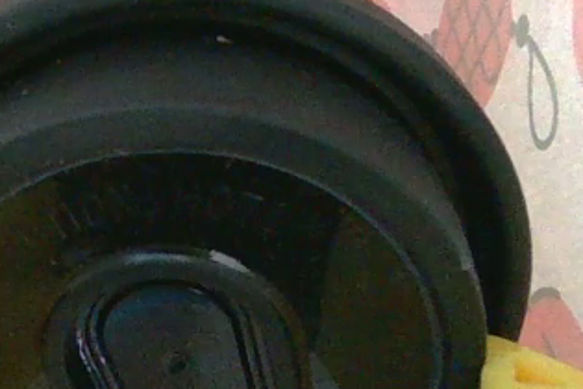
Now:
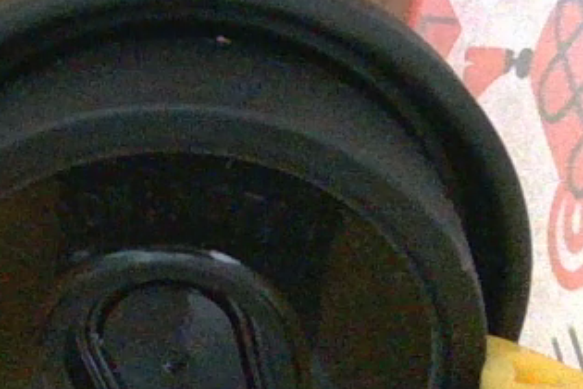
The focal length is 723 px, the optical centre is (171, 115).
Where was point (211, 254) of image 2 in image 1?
moved
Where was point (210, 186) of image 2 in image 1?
moved
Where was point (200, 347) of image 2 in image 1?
moved
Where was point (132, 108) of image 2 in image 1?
moved
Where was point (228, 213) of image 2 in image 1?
moved
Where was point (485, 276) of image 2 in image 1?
on the gripper
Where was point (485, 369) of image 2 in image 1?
on the gripper
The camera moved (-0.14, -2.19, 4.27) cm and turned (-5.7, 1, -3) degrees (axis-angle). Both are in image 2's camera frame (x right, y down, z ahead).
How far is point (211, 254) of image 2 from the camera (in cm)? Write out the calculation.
Match in image 1: it moved, so can't triangulate
Depth ≈ 7.6 cm
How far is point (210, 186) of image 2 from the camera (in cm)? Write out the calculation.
Match in image 1: it moved, so can't triangulate
Depth ≈ 7.3 cm
